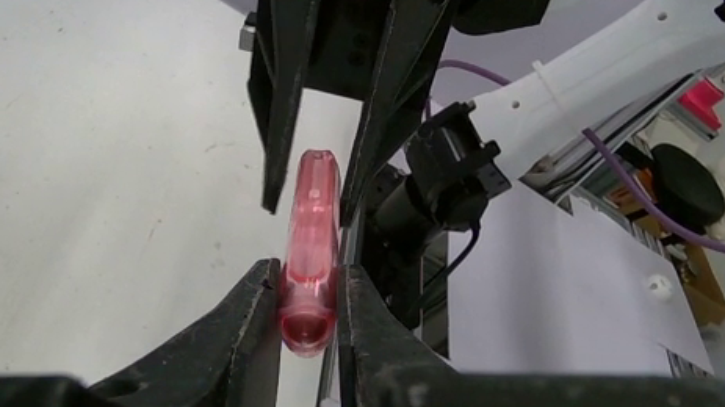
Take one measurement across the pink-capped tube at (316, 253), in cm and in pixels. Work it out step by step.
Physical span ≈ 1.1 cm
Edge pixels: (287, 252), (337, 254)
Span in the image = √((337 - 287)² + (254 - 252)²) = 50 px
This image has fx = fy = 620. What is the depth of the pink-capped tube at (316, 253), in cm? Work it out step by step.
Depth = focal length × physical span / span in the image = 620 × 1.1 / 50 = 13.6 cm
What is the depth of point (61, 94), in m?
0.484
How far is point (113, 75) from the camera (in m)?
0.529
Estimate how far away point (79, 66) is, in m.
0.513
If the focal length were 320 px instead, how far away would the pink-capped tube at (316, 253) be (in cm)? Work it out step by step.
Depth = focal length × physical span / span in the image = 320 × 1.1 / 50 = 7.0 cm
